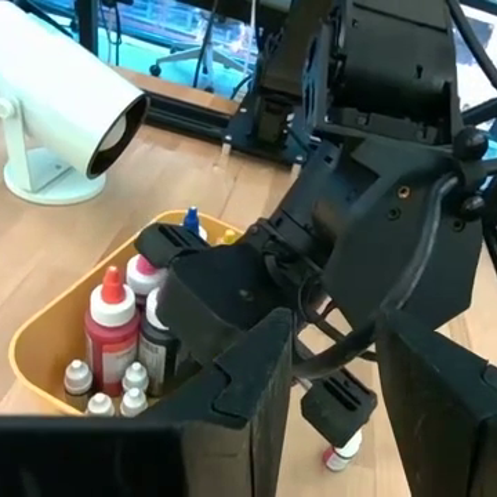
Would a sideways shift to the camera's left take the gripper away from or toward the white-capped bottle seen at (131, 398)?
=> toward
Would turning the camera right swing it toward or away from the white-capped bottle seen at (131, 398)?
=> away from
